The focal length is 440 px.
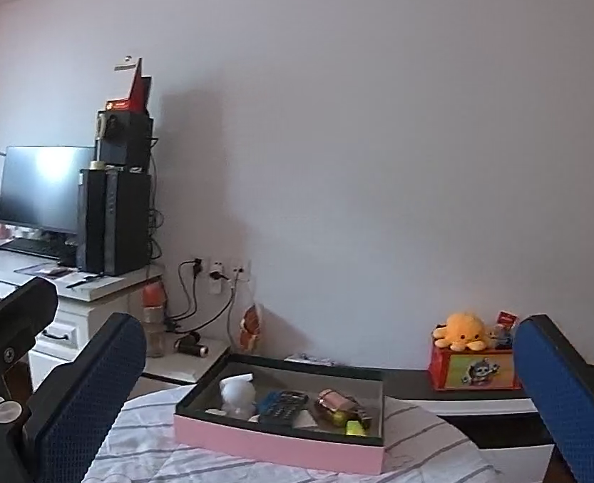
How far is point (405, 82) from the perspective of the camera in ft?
5.169

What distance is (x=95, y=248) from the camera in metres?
1.434

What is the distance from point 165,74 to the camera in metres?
1.711

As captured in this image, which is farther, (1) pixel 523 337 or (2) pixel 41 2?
(2) pixel 41 2

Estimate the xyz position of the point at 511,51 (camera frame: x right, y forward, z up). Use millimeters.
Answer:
(866, 1505, 756)

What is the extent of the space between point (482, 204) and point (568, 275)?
1.598 feet

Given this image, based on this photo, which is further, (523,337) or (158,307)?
(158,307)

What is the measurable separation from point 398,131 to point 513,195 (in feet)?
1.695

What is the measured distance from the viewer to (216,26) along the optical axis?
65.63 inches

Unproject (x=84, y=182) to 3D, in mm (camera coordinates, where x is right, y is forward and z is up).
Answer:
(-749, 1411, 191)

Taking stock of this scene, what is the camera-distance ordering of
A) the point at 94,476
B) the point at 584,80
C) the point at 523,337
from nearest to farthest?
the point at 523,337, the point at 94,476, the point at 584,80

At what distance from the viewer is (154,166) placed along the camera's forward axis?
1.727 m

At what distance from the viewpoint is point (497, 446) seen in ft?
4.112

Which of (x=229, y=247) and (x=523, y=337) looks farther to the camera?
(x=229, y=247)

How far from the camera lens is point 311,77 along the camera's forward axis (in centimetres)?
162.4

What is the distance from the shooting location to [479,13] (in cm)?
151.0

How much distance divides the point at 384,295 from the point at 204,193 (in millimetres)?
803

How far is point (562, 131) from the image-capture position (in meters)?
1.499

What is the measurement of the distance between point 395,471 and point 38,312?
1.694ft

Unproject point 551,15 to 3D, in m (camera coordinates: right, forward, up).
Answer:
(1.083, 1.462, 0.943)

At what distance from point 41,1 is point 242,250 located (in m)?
1.736

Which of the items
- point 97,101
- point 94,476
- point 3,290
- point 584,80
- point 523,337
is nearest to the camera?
point 523,337

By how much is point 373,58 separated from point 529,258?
1000 millimetres
